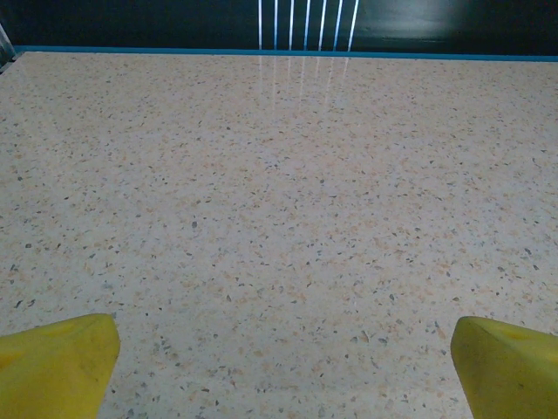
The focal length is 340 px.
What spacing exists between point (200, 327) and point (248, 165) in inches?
5.00

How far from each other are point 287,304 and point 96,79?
303 millimetres

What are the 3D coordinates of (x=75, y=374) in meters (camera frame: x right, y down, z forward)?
(-0.047, 0.038, 0.077)

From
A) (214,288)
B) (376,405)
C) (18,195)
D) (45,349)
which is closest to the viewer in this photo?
(45,349)

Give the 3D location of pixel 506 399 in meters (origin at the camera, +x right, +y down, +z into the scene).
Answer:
(0.049, 0.041, 0.072)

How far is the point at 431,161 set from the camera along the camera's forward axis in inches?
10.47

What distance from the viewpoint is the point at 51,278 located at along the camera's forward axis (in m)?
0.19

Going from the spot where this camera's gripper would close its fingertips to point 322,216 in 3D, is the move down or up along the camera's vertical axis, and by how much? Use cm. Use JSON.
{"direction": "up", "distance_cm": 2.9}

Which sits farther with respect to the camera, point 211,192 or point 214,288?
point 211,192

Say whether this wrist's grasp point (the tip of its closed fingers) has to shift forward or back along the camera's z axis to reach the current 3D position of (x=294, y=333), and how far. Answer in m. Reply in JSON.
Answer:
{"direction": "forward", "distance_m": 0.079}

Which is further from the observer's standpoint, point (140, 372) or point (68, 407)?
point (140, 372)

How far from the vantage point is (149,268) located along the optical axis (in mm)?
195

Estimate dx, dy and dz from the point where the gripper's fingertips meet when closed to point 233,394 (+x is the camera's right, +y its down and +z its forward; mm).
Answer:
(-22, 50, 60)

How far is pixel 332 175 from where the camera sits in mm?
252

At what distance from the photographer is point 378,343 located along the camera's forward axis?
170 millimetres

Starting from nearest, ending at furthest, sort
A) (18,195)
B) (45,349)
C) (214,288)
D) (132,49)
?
(45,349) → (214,288) → (18,195) → (132,49)

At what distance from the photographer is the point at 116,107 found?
12.00 inches

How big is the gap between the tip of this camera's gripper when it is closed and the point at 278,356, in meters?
0.08

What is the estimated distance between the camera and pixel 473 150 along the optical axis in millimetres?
278

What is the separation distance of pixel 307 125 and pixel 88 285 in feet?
0.67

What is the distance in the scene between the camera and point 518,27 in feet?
1.34

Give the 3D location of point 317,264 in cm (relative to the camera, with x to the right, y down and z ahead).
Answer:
(2.3, 3.2, 20.1)

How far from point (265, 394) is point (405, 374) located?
67mm

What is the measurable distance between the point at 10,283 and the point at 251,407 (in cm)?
14.9

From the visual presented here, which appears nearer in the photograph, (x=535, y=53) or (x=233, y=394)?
(x=233, y=394)

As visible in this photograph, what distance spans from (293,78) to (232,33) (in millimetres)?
119

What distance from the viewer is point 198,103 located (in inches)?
12.28
